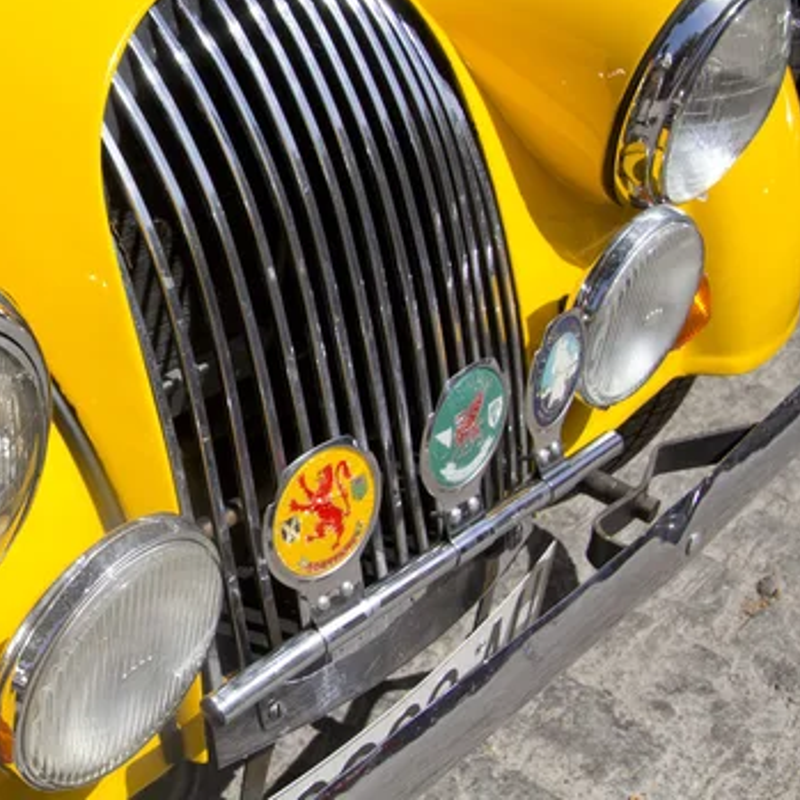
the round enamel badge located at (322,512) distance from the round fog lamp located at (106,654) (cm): 16.6
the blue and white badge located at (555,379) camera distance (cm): 120.0
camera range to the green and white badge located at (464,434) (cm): 116.3
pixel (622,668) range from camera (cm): 152.6
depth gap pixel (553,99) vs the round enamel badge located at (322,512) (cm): 18.2
